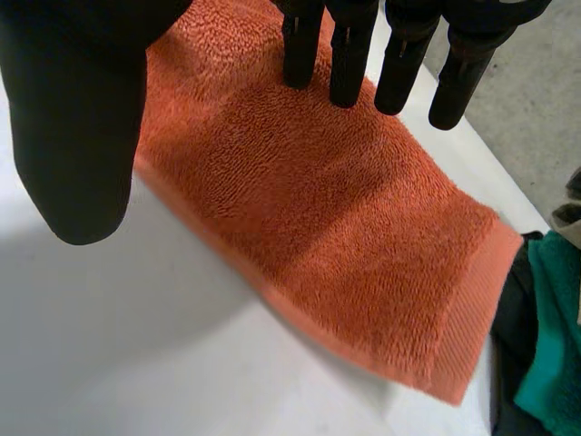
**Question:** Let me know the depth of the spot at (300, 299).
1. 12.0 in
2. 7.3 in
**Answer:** 2

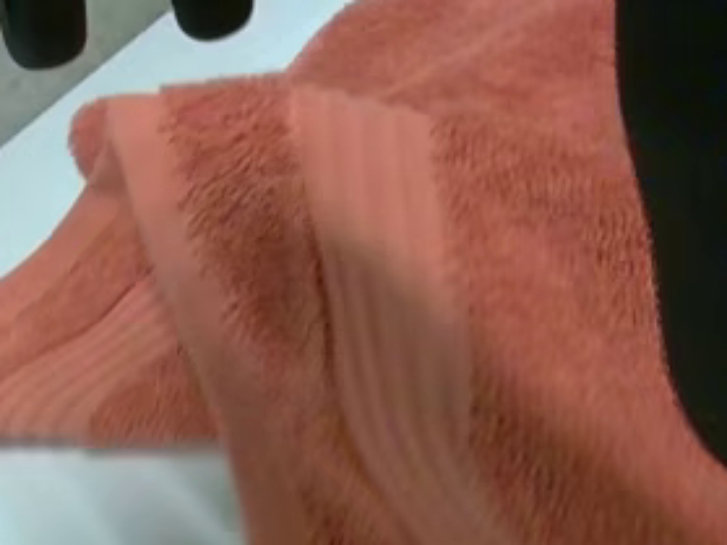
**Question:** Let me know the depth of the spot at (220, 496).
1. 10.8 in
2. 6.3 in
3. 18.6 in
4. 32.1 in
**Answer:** 1

